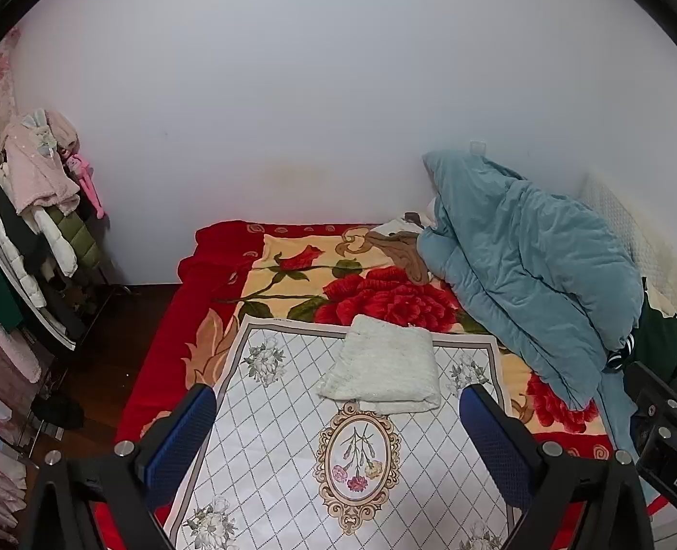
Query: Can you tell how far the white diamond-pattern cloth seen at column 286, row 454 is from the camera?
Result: 0.589m
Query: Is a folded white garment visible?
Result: yes
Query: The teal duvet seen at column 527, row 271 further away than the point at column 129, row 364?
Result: no
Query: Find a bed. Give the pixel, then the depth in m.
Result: column 166, row 348, 0.812m
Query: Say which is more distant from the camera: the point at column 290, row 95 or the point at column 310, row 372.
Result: the point at column 290, row 95
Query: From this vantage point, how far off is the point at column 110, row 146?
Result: 1.047m
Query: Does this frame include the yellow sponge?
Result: no
